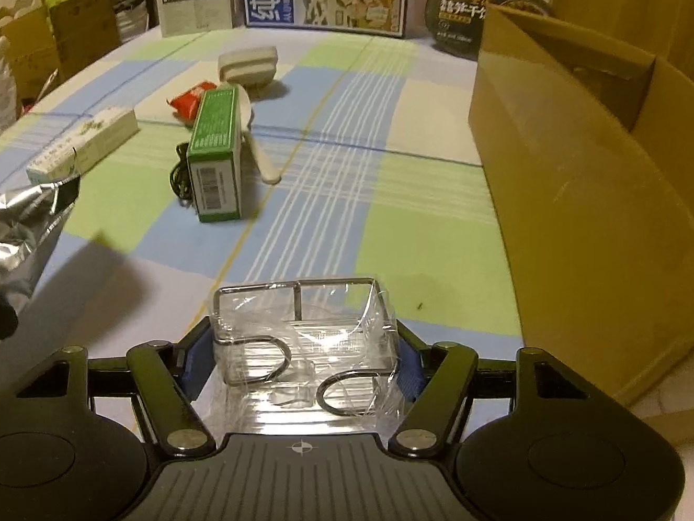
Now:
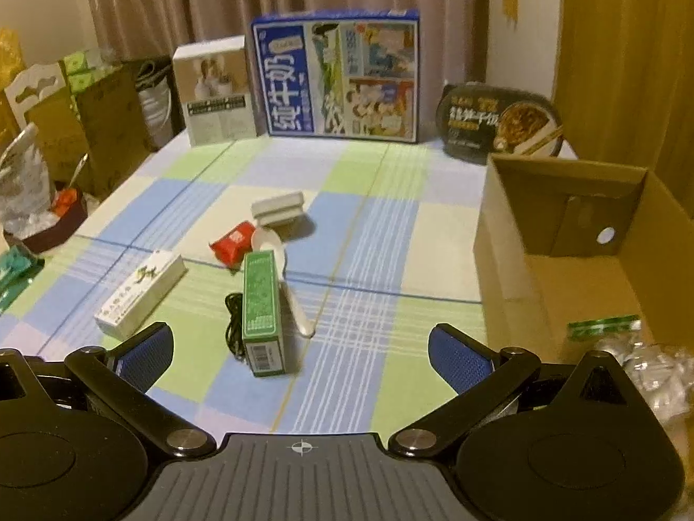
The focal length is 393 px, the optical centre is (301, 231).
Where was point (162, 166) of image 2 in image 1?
[129, 52]
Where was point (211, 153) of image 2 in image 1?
[181, 40]
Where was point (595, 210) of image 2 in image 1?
[604, 86]
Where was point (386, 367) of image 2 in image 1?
[370, 217]
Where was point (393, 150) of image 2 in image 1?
[377, 40]
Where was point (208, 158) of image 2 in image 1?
[178, 44]
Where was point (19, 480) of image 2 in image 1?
on the gripper
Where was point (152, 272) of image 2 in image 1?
[98, 125]
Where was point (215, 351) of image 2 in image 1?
[157, 198]
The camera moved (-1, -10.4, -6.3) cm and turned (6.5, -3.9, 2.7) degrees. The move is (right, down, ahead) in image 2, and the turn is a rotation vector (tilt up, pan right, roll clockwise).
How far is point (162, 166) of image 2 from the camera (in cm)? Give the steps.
Same point in image 1: (129, 52)
Lens distortion: too large to triangulate
Depth by eye: about 68.6 cm
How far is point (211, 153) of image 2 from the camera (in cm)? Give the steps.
Same point in image 1: (181, 40)
Lens distortion: too large to triangulate
Depth by eye: about 70.4 cm
